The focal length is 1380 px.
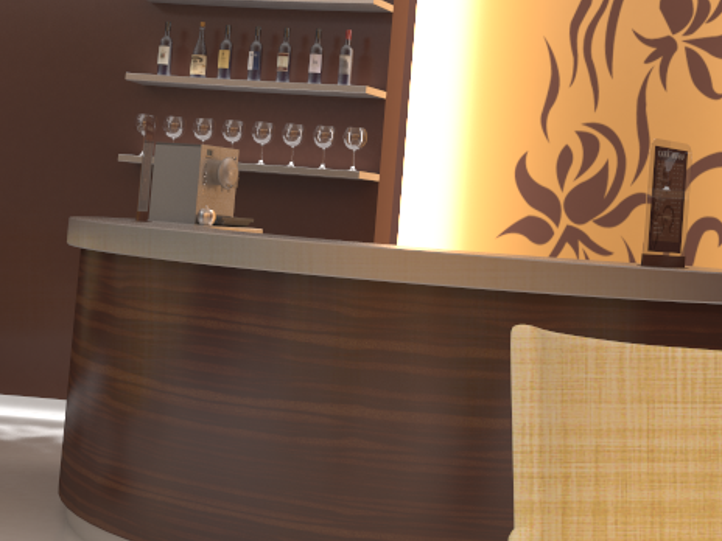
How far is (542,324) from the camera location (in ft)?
13.6

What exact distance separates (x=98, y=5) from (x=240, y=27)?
0.80m

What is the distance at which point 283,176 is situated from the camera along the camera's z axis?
7195 millimetres

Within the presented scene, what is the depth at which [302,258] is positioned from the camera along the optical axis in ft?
13.7

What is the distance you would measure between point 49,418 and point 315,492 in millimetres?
3576

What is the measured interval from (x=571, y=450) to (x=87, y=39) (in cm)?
549

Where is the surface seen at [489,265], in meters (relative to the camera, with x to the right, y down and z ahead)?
(0.38, -0.02, 4.09)

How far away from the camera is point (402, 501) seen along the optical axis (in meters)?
4.17

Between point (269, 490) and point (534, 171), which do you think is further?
point (534, 171)

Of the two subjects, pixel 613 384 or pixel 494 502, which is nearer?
pixel 613 384

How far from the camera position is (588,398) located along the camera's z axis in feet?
8.30

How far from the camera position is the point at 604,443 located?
254 cm

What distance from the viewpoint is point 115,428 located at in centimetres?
468

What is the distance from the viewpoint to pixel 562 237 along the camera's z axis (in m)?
7.27

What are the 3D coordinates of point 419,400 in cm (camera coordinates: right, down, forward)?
(18, 39, 416)

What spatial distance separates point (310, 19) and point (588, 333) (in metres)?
3.44

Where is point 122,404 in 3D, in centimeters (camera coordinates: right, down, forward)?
(-78, 44, 465)

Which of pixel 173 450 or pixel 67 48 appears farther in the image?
pixel 67 48

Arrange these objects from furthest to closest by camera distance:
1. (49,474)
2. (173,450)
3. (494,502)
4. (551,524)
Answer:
1. (49,474)
2. (173,450)
3. (494,502)
4. (551,524)

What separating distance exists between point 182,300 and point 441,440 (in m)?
0.95

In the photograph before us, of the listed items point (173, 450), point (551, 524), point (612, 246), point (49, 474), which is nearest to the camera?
point (551, 524)

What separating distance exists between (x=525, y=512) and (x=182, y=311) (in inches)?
88.1

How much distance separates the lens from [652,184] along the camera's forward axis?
4.39 meters
